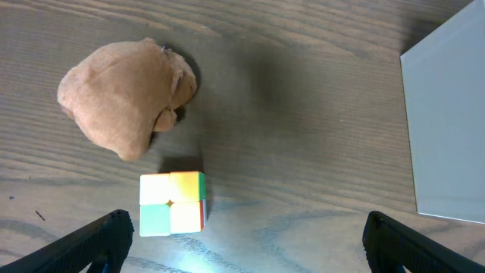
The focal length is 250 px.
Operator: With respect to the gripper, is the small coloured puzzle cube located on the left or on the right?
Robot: Left.
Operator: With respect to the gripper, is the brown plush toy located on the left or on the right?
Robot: Left.
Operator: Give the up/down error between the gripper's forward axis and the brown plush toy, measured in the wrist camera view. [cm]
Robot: Up by 2.2 centimeters.
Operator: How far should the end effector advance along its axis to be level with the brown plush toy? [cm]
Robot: 11.2 centimeters.
